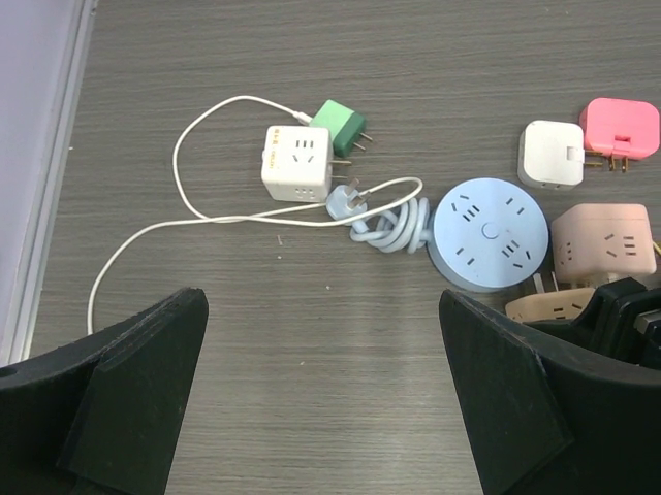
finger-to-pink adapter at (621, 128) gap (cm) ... 38.5
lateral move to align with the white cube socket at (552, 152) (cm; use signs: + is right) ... 21.4
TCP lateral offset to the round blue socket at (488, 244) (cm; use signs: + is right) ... 13.9
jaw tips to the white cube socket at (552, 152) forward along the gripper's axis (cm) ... 23.1
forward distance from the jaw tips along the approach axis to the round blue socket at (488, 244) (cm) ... 14.3
